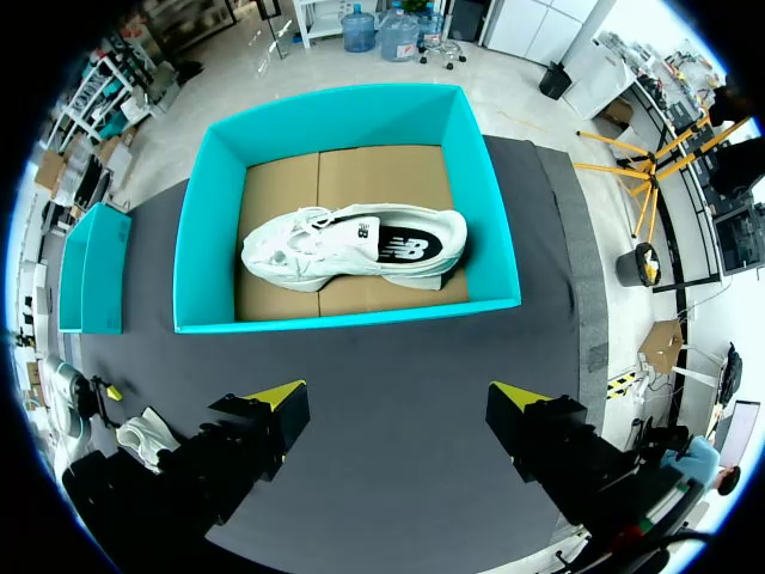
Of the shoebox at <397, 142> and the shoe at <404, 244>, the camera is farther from the shoebox.
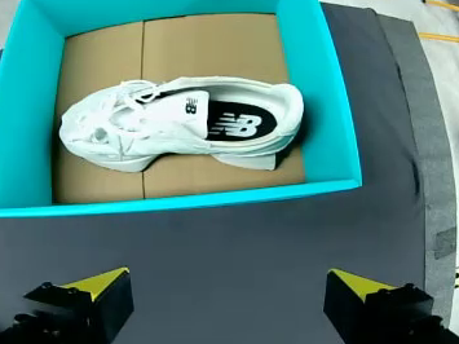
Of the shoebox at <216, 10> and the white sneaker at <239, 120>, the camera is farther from the shoebox.
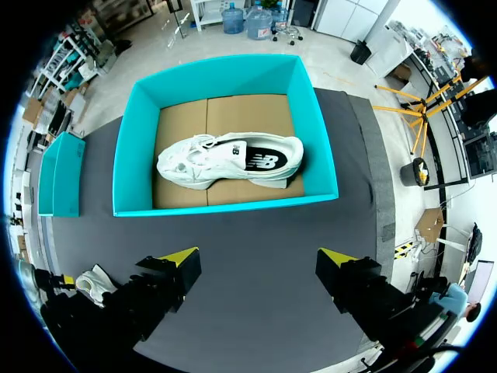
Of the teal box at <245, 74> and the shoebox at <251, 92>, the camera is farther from the shoebox.
